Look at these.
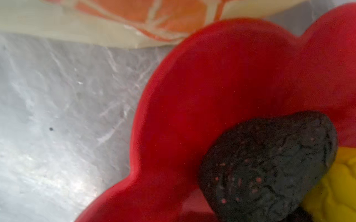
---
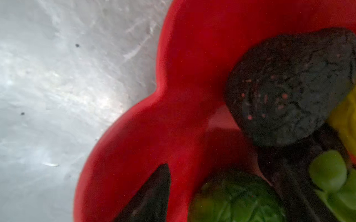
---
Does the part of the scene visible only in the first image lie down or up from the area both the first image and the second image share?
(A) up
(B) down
(A)
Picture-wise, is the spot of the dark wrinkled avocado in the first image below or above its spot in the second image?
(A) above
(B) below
(B)
